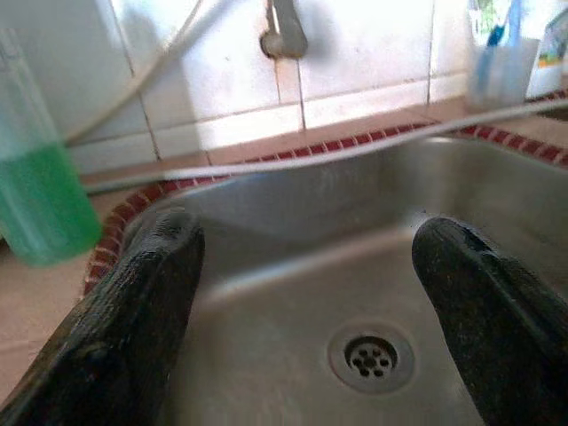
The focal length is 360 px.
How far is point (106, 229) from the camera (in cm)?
29.1
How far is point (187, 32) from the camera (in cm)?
37.3
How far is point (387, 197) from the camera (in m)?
0.44
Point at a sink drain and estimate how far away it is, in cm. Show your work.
Position in the image: (371, 358)
Edges: (328, 358), (413, 358)
Size in the image = 413 - 328 = 85 px
Actual size ≈ 7.8 cm
Depth = focal length × actual size / size in the image = 360 × 7.8 / 85 = 33.0 cm
